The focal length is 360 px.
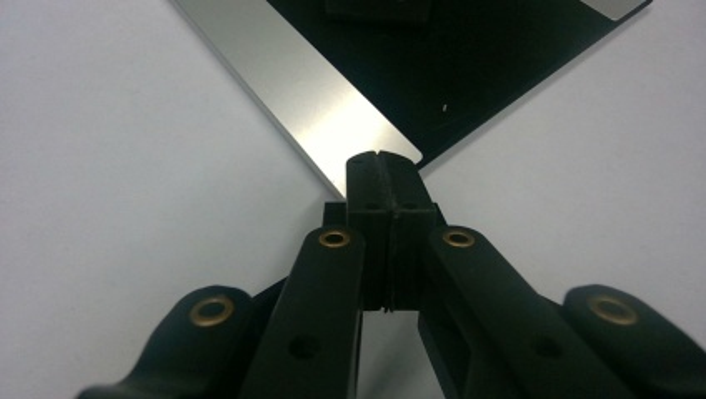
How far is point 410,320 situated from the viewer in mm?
88

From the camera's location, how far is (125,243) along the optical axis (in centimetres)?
10.7

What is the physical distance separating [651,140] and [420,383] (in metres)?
0.12

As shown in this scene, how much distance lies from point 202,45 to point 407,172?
10.3cm

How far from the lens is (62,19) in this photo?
149mm

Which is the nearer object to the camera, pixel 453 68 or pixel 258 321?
pixel 258 321

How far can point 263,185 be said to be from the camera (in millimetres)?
116

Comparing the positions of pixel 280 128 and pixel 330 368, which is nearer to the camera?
pixel 330 368

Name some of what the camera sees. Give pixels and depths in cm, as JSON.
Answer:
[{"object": "silver strip", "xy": [315, 92], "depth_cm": 13.1}]

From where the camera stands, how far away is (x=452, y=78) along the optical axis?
134 millimetres

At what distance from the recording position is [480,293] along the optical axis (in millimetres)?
61

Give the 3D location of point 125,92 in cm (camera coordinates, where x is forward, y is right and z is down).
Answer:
(13.2, -8.4, -4.0)

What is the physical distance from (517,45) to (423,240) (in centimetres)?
10.7

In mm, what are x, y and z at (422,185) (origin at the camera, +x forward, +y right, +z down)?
(90, 17, -4)

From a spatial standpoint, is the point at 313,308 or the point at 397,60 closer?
the point at 313,308

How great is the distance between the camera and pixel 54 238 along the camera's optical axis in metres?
0.11

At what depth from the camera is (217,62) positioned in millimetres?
139

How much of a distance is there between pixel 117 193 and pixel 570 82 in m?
0.16
